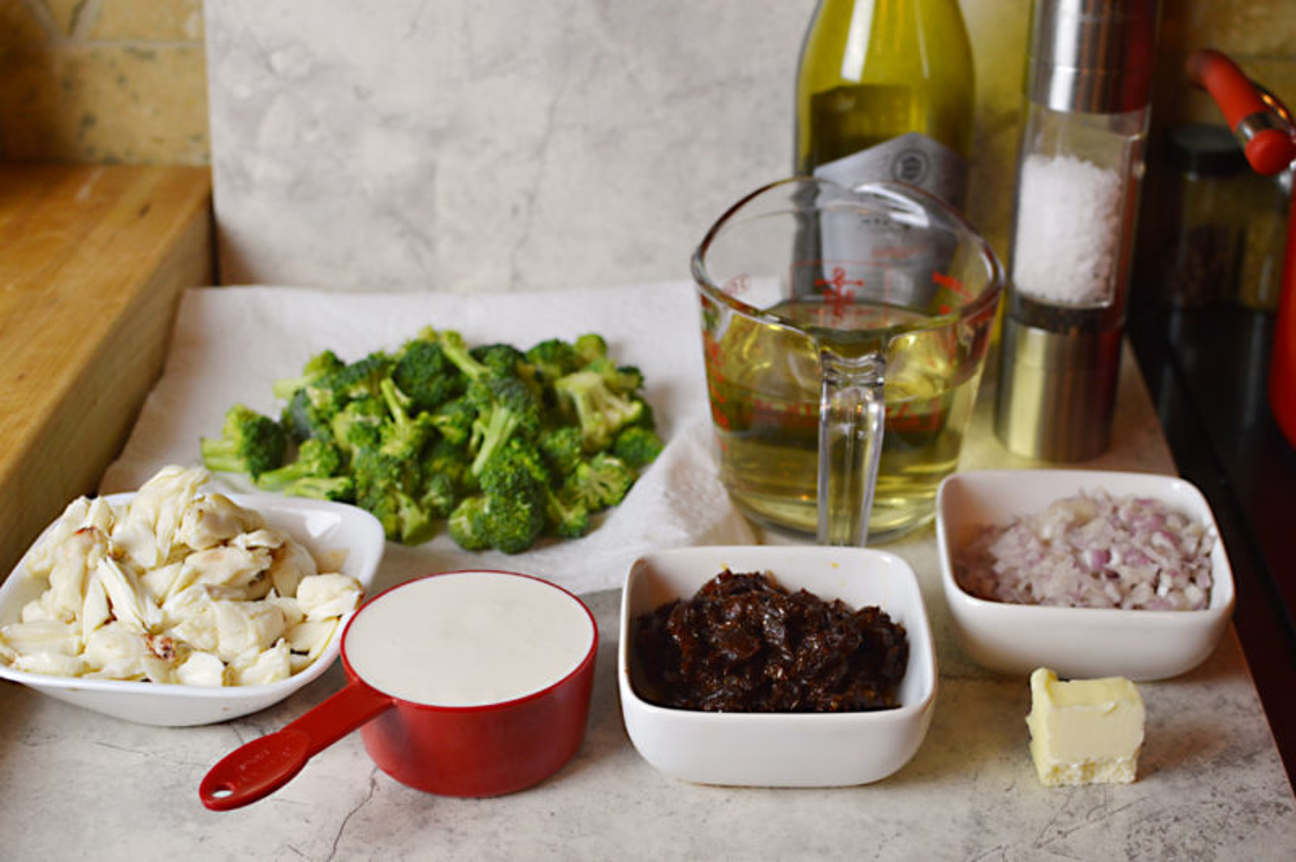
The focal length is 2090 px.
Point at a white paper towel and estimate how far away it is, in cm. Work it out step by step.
Pixel: (381, 321)
Edge pixels: (167, 355), (711, 448)
Size in the image = √((711 − 167)² + (448 − 355)²) = 552 px
True size ≈ 28.4 cm
Depth = focal length × true size ÷ size in the image = 2090 × 28.4 ÷ 552 = 107.5 cm
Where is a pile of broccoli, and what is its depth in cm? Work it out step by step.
Pixel: (454, 438)
Edge pixels: (201, 441), (658, 438)
Size in the image = √((658 − 201)² + (441 − 438)²) = 457 px
True size ≈ 21.4 cm
Depth = focal length × true size ÷ size in the image = 2090 × 21.4 ÷ 457 = 97.9 cm
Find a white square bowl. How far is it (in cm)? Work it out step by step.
Pixel: (783, 731)
Edge pixels: (618, 679), (935, 673)
Size in the image = √((935 − 618)² + (679 − 673)²) = 317 px
True size ≈ 12.0 cm
Depth = focal length × true size ÷ size in the image = 2090 × 12.0 ÷ 317 = 79.1 cm
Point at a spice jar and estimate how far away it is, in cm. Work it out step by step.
Pixel: (1202, 216)
Edge pixels: (1196, 305), (1209, 125)
Size in the image = √((1209 − 1196)² + (305 − 125)²) = 180 px
True size ≈ 9.7 cm
Depth = focal length × true size ÷ size in the image = 2090 × 9.7 ÷ 180 = 112.6 cm
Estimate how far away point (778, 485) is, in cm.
94.6
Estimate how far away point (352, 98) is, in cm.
110.4
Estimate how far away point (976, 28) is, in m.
1.04
